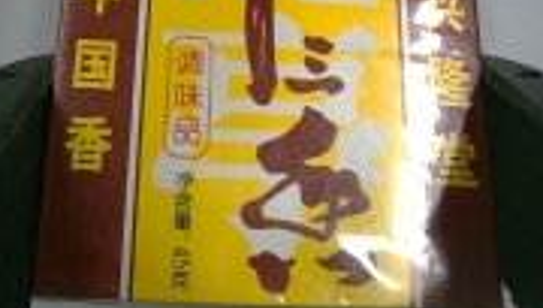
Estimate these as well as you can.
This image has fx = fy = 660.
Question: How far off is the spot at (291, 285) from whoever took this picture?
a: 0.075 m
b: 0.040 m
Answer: a

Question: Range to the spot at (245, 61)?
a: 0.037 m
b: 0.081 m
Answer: b

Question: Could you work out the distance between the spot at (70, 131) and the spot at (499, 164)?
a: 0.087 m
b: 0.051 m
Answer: b

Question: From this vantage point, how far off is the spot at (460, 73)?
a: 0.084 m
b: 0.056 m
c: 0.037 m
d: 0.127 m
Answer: a

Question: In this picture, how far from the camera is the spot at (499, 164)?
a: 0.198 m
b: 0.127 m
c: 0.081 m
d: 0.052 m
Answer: c

